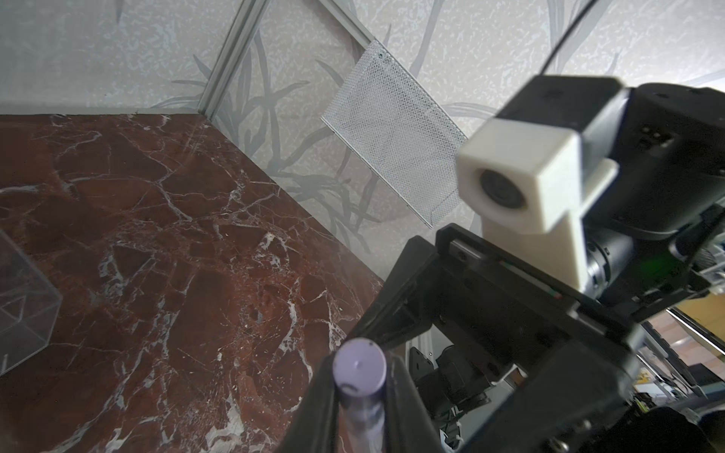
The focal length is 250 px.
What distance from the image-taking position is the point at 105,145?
395mm

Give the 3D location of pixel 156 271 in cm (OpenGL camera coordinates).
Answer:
(-26.3, -5.6, -32.7)

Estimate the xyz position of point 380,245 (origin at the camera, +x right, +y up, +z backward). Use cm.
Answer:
(5.8, -5.8, -76.4)

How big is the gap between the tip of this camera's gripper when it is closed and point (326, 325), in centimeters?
39.3

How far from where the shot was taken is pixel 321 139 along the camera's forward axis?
26.74 inches

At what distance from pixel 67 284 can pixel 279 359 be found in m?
0.245

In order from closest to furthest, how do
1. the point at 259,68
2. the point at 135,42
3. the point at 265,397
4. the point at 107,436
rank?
the point at 107,436, the point at 265,397, the point at 135,42, the point at 259,68

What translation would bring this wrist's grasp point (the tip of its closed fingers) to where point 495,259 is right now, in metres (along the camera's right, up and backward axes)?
(0.075, 0.033, -0.046)

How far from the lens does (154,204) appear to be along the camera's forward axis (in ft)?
1.272

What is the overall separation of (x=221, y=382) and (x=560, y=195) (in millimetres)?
362

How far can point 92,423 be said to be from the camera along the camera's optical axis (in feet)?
0.706

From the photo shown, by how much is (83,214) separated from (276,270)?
26.1 centimetres

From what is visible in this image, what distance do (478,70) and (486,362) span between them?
0.608 metres

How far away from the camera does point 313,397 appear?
72 mm

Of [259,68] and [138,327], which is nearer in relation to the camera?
[138,327]

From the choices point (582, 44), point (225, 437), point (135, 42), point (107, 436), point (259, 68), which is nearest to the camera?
point (107, 436)

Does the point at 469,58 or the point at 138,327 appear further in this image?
the point at 469,58

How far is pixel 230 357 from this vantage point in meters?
0.321

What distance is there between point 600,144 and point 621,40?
689mm

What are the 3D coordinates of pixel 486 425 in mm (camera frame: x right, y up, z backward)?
(45, -67, -91)

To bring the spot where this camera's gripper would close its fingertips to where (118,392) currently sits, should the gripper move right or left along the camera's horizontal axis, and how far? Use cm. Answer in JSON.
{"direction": "left", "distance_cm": 22.7}

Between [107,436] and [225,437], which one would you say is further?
[225,437]

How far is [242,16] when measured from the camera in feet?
1.904

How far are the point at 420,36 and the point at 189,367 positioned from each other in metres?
0.688

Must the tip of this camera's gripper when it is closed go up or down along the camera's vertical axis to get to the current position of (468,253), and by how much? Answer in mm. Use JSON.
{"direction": "up", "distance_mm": 35}

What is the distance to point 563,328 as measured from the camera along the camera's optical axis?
4.09 inches

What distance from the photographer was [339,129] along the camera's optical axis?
53.8 centimetres
